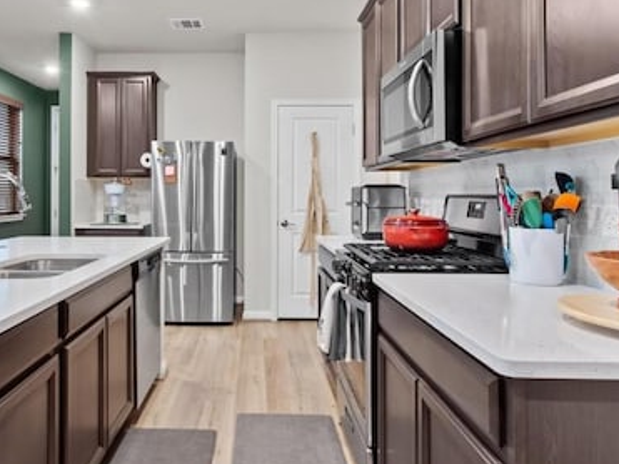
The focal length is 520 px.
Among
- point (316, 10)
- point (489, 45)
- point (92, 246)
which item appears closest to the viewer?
point (489, 45)

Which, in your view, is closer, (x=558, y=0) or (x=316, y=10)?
(x=558, y=0)

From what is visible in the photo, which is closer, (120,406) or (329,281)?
(120,406)

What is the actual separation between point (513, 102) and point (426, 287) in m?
0.59

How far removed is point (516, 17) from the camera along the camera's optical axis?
1531mm

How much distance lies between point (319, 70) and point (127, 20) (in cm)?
180

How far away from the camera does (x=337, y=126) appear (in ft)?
15.9

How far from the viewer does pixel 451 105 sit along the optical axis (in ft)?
6.36

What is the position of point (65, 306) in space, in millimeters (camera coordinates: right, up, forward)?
(-762, -232, 1532)

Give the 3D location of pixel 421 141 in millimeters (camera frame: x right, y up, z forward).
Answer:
(435, 369, 2136)

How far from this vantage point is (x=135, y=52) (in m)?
5.18

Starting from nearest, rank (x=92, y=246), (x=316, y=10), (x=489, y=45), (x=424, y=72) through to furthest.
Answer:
(x=489, y=45) < (x=424, y=72) < (x=92, y=246) < (x=316, y=10)

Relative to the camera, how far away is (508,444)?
100cm

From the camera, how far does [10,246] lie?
8.28ft

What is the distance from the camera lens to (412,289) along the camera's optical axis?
1.56 metres

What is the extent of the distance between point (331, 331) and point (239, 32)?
3.45 meters

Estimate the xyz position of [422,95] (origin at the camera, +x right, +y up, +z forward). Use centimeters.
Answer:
(43, 54, 209)

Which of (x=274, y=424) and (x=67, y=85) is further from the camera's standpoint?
(x=67, y=85)

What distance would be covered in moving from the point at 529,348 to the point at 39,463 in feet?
4.16

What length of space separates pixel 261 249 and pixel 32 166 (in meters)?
3.80

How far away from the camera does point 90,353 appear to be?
180 cm

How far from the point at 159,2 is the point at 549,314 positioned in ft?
12.2

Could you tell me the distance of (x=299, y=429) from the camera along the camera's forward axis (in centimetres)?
266
